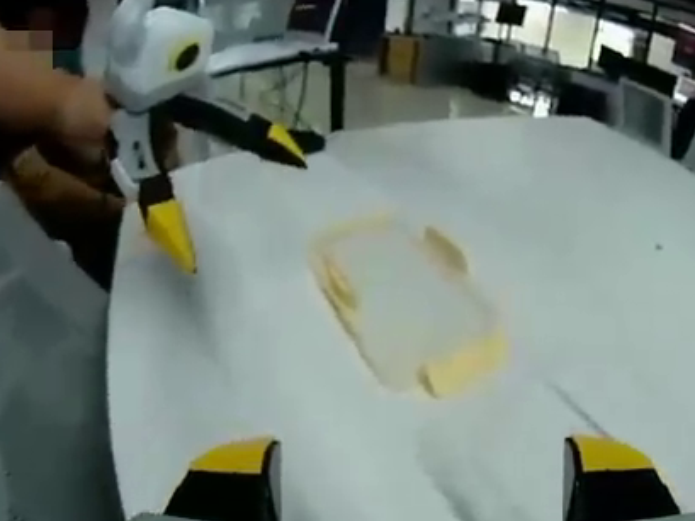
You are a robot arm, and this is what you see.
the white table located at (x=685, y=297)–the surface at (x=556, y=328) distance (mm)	200
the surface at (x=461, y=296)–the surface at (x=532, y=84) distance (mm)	4845
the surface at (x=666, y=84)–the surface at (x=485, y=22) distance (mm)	3148
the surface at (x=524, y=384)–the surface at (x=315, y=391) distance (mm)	143
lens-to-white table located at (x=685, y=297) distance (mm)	263
